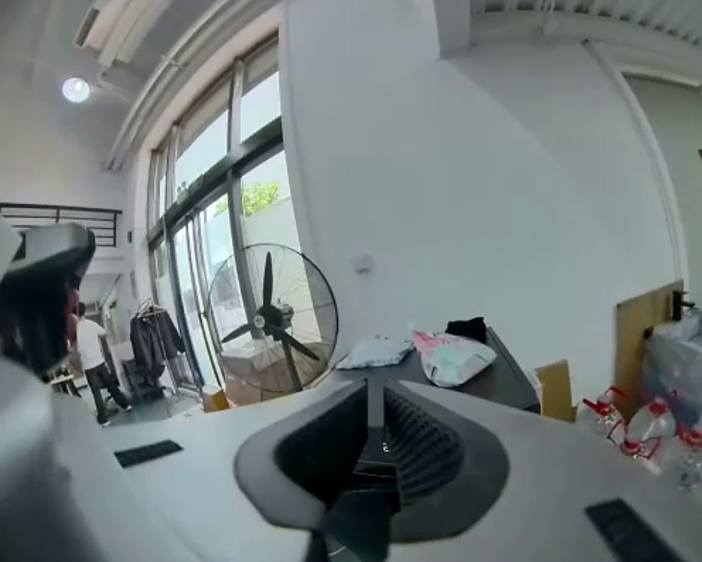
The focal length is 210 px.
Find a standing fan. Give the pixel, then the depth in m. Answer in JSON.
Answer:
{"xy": [271, 310], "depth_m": 1.156}

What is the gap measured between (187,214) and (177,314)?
1.529m

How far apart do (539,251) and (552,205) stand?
0.877ft

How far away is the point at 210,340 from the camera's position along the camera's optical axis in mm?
2575

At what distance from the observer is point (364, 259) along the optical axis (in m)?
1.288

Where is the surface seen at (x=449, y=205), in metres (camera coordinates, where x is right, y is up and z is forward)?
(0.533, 0.416, 1.060)

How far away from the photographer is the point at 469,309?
1.071 meters

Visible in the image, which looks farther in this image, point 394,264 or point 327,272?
point 327,272

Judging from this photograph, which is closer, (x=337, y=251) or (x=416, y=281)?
(x=416, y=281)

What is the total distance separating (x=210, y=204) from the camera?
2434 mm

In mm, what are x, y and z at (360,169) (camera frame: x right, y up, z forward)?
(47, 696, 1242)

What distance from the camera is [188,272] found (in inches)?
107.82

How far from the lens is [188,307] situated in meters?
2.835

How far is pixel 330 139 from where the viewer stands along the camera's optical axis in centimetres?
130.3

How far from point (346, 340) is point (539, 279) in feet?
4.032

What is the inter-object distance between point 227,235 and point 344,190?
1.722 meters

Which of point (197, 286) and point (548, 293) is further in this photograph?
point (197, 286)

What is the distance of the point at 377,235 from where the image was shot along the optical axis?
1242 millimetres
